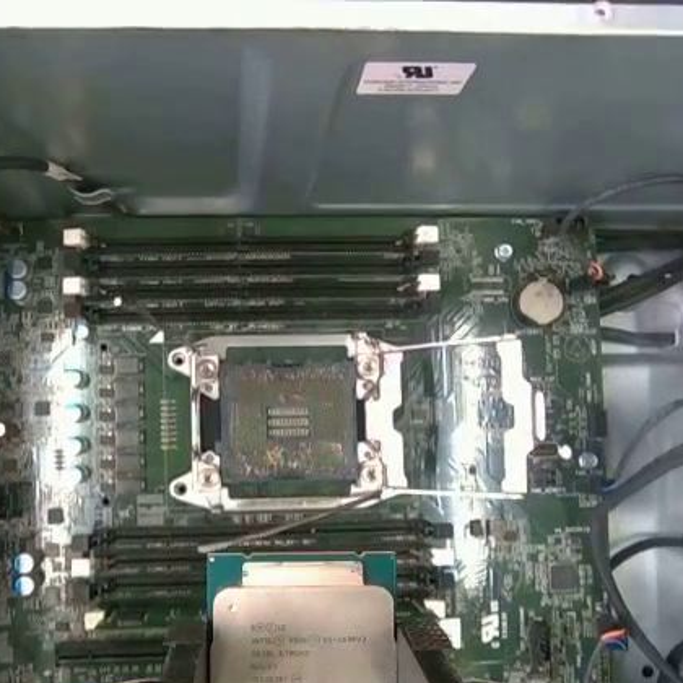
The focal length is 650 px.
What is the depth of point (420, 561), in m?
0.272
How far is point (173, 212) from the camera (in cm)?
28.3
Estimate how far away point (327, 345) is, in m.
0.284
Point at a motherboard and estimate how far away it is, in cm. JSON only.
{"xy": [130, 394], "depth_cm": 27.6}
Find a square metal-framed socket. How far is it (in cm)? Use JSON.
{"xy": [293, 431], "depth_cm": 28.0}
